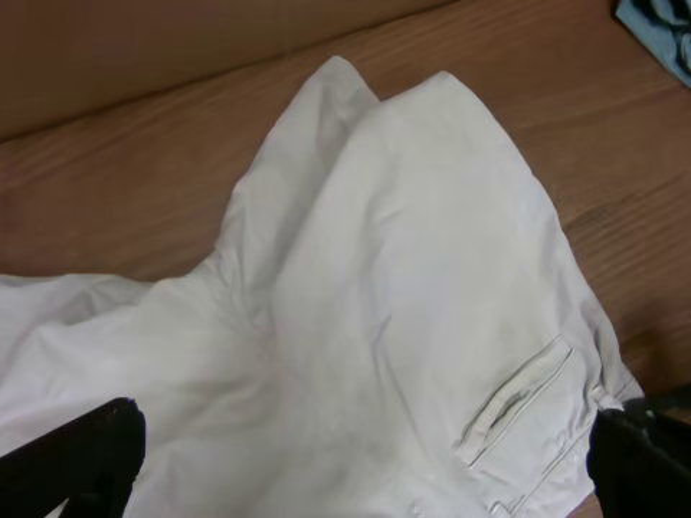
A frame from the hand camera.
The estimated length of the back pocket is 14.2 centimetres.
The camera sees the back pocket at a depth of 41.6 centimetres.
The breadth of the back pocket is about 8.0 centimetres.
